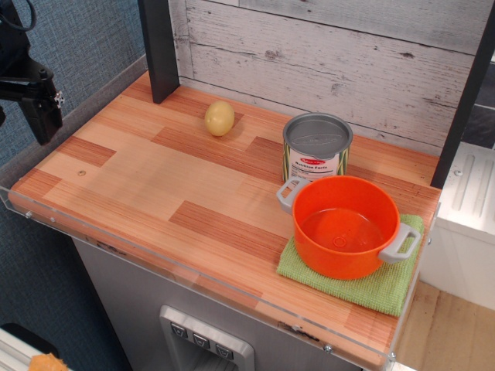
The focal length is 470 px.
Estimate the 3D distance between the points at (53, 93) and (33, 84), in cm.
1.6
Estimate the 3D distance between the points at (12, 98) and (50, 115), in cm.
3.1
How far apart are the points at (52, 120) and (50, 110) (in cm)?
0.9
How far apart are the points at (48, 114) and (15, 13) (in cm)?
7.7
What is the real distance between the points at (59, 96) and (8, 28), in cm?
5.8
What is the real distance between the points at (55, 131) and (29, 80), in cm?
6.2
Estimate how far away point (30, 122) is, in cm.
36.4
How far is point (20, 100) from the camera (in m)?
0.350
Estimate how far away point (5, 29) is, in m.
0.339
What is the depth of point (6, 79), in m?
0.340
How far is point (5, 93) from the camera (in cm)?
35.9
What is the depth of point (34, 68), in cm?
34.5
